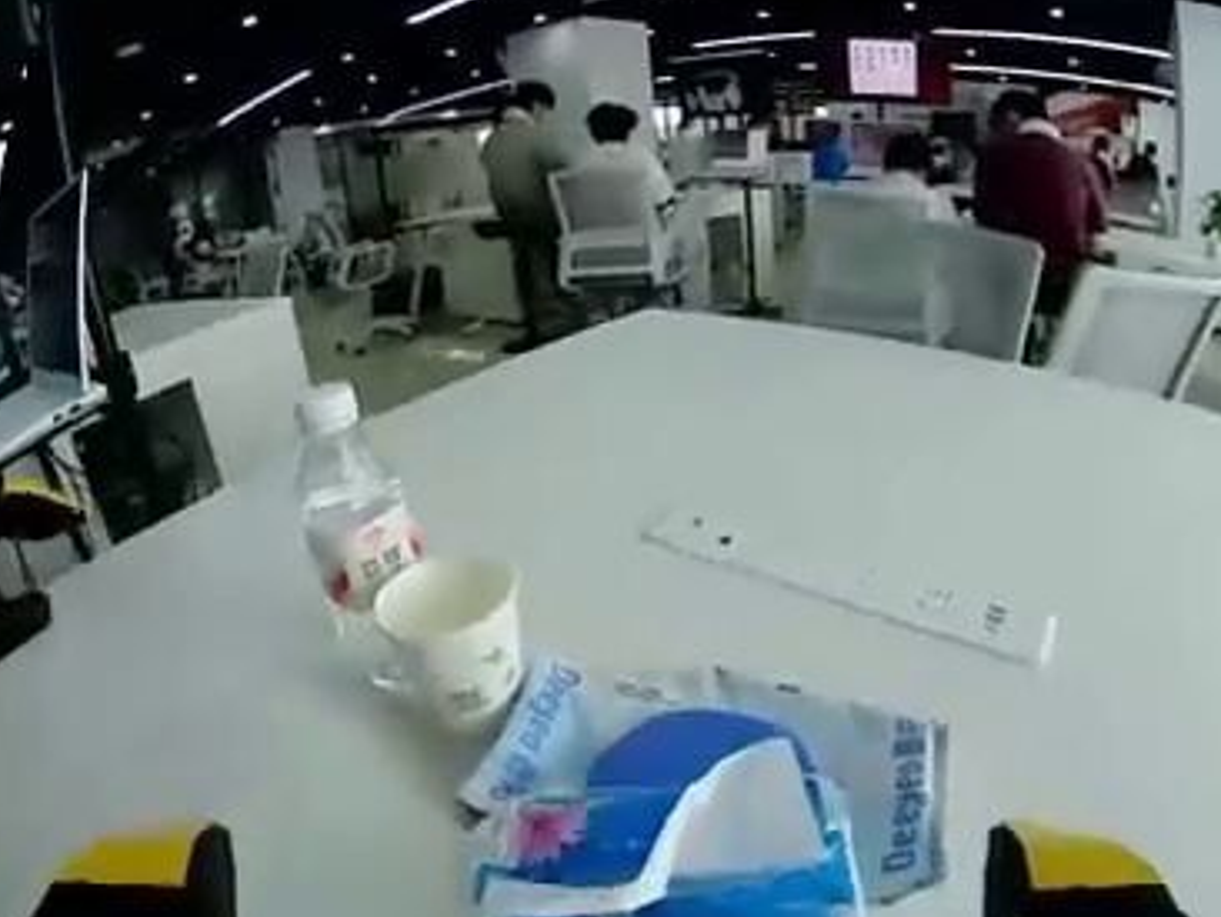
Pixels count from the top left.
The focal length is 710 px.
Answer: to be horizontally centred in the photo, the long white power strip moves left.
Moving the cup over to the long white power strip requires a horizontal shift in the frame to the right.
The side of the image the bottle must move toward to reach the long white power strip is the right.
